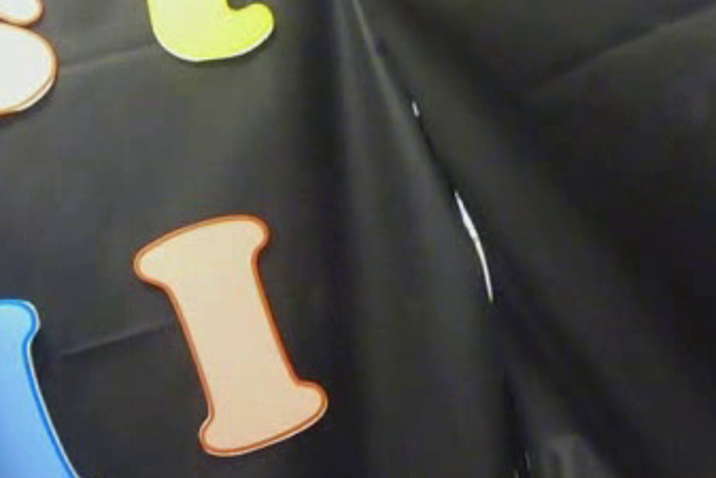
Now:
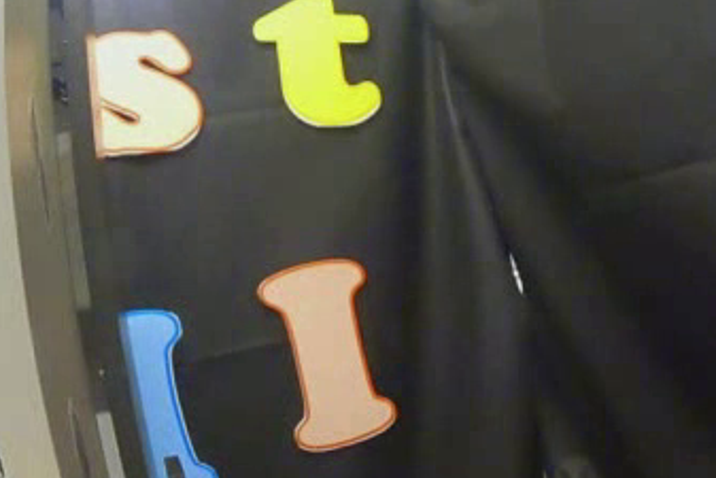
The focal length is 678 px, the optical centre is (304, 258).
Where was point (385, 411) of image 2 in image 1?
[312, 397]
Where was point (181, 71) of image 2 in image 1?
[31, 20]
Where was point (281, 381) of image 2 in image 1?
[173, 372]
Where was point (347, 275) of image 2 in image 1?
[246, 234]
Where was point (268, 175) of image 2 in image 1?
[140, 125]
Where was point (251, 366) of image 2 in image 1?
[134, 357]
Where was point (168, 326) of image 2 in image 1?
[23, 318]
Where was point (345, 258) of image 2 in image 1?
[242, 213]
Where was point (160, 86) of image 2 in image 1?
[5, 39]
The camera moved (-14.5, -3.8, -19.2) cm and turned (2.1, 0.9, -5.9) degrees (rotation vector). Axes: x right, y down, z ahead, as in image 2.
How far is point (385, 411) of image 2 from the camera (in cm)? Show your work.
Match in image 1: (312, 397)
Lens distortion: too large to triangulate
Depth: about 99.4 cm
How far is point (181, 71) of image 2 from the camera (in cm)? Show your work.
Match in image 1: (31, 20)
Lens distortion: too large to triangulate
Depth: about 97.8 cm
